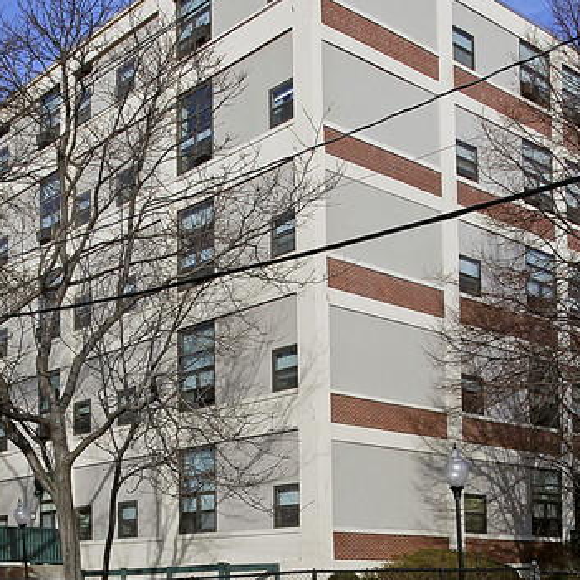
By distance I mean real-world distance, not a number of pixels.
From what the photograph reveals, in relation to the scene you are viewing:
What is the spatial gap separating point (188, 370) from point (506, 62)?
47.1 feet

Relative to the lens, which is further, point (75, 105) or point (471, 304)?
point (471, 304)

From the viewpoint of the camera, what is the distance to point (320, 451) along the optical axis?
102 ft

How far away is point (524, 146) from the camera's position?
37711mm

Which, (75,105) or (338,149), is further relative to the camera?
(338,149)

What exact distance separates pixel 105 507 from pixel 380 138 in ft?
46.8

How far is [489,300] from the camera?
36.2 metres

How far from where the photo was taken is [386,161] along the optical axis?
34.6 meters

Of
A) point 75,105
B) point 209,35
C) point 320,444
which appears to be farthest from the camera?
point 209,35

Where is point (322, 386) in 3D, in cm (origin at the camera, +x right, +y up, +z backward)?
(83, -245, -3144)

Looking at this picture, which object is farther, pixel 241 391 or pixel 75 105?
pixel 241 391

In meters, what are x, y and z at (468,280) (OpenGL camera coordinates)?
(5.32, 0.27, -36.73)

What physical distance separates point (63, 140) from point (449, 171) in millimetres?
15213

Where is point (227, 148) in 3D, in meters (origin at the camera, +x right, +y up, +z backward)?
(-1.76, 4.02, -35.14)

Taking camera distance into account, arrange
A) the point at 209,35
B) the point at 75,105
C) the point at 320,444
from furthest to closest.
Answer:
the point at 209,35 → the point at 320,444 → the point at 75,105

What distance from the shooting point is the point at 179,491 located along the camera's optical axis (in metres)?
34.5

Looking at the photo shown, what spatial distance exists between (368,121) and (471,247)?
5.49 m

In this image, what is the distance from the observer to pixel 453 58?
123 ft

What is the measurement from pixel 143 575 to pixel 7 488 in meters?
11.4

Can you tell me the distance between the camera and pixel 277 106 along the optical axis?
111ft

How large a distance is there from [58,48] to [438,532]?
668 inches

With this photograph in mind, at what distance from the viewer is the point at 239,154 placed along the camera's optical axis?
34342 mm

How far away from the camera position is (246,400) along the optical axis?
33329 mm
